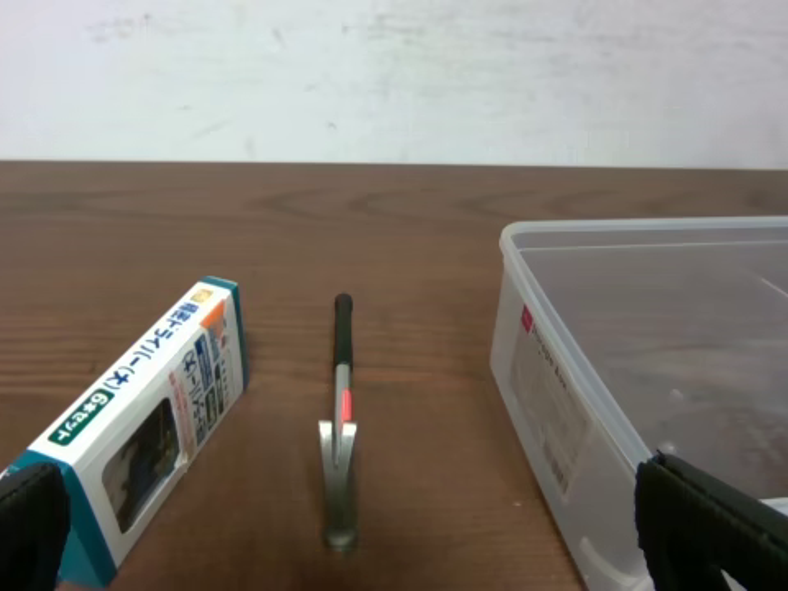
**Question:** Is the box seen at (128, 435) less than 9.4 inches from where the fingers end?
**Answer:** yep

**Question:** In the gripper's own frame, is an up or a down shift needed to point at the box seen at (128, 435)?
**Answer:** down

